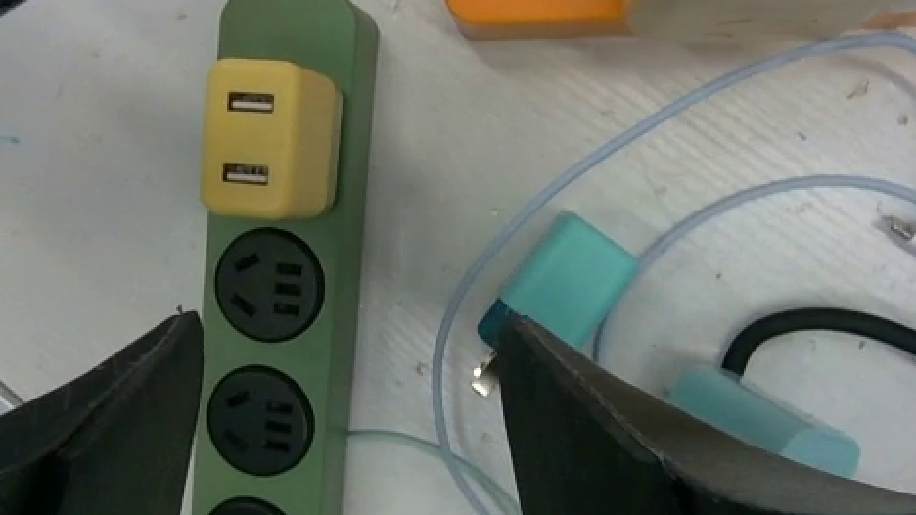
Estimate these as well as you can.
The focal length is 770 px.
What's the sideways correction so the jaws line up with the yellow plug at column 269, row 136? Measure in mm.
20 millimetres to the left.
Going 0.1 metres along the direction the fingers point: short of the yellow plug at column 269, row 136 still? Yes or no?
no
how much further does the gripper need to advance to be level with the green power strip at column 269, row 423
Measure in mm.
Around 32 millimetres to go.
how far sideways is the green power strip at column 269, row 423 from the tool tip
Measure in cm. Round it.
Should be 3 centimetres to the left.
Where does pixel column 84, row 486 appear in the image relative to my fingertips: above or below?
In the image, pixel column 84, row 486 is below the fingertips.
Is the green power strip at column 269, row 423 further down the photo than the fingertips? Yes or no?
Yes.
